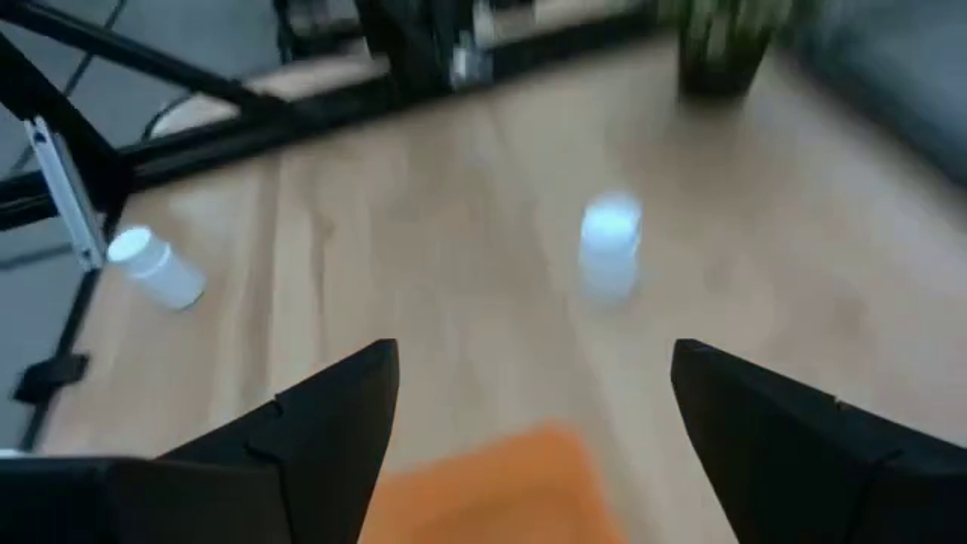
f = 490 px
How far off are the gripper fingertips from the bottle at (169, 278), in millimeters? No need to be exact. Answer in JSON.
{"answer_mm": 416}

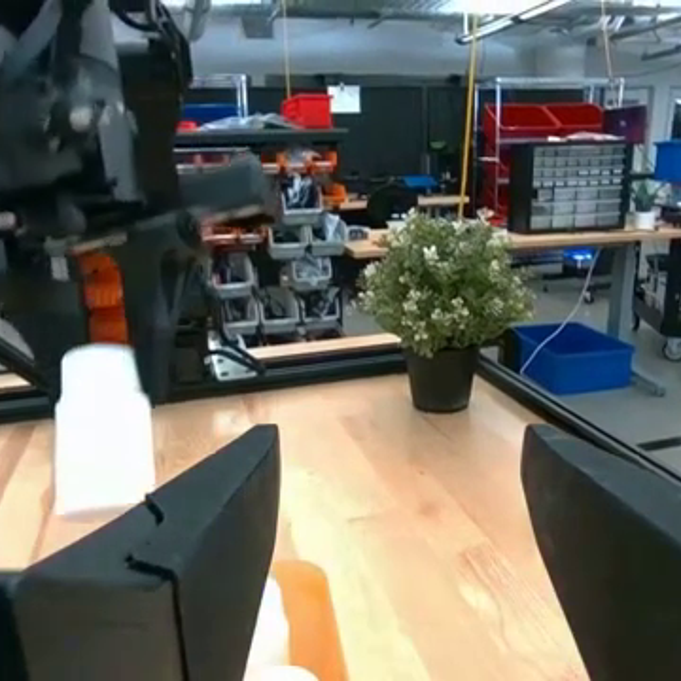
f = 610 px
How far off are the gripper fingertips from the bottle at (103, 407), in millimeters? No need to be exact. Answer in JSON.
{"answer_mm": 183}

